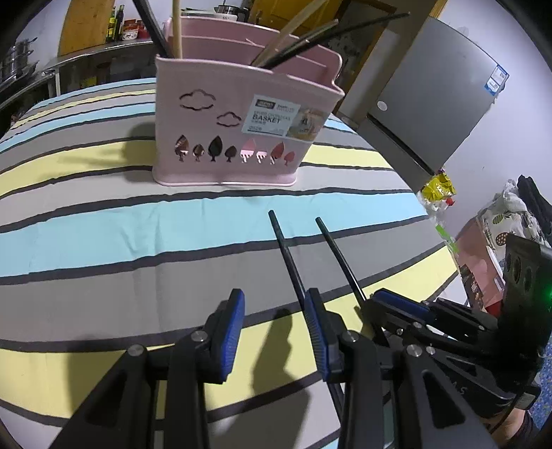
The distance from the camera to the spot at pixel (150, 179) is 168 millimetres.
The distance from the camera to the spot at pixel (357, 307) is 160 millimetres.
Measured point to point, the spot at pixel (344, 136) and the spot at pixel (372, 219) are 199 millimetres apart.
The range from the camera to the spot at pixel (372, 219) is 233 millimetres.
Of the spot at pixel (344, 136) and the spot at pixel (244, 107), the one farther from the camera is the spot at pixel (344, 136).
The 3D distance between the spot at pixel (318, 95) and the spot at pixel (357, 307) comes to 172 millimetres.
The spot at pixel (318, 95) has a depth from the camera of 145 millimetres.
